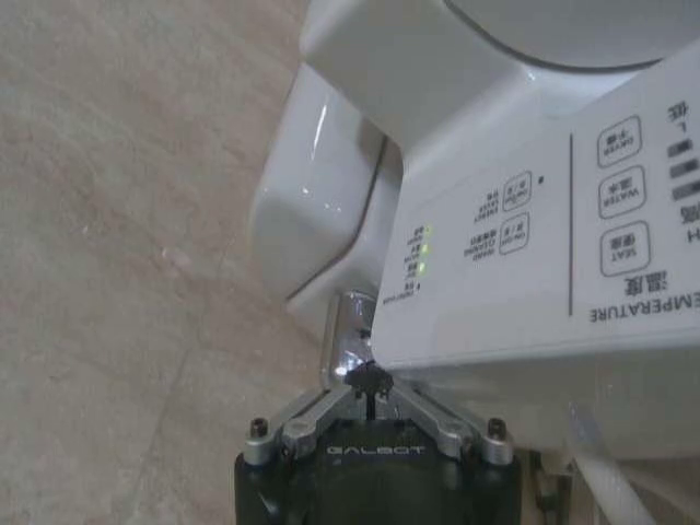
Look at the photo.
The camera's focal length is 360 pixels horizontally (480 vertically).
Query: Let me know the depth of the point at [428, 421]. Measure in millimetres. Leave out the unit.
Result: 126
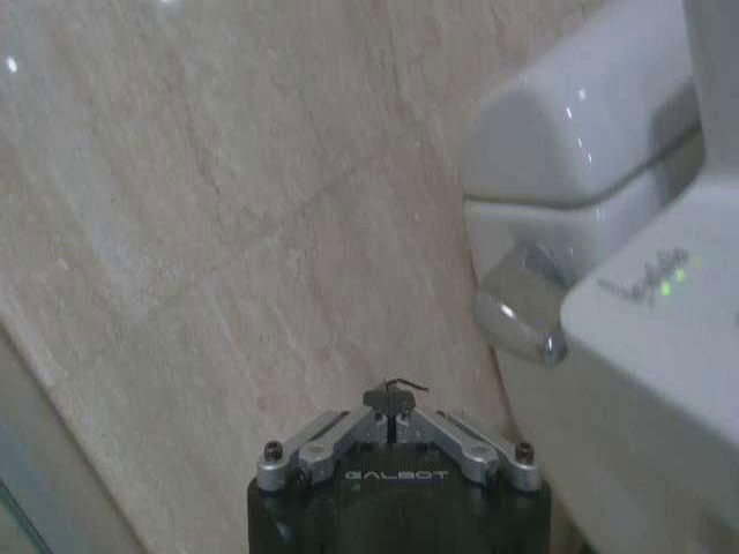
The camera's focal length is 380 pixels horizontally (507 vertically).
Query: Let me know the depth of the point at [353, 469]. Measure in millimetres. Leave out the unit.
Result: 121
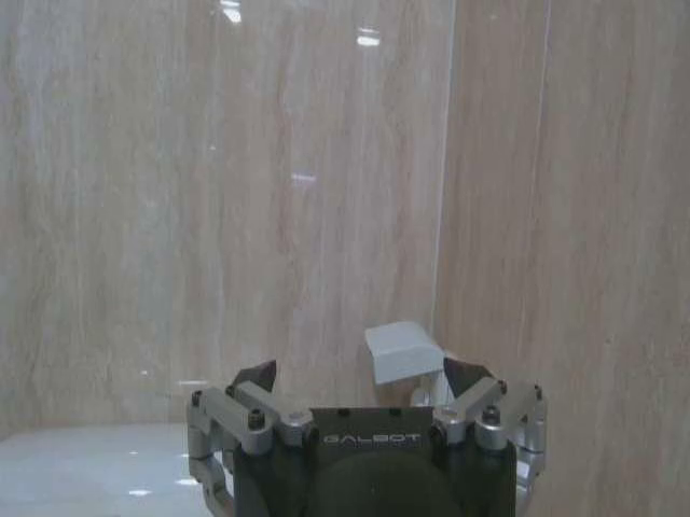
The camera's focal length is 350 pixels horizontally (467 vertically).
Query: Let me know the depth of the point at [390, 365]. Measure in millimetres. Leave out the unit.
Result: 444
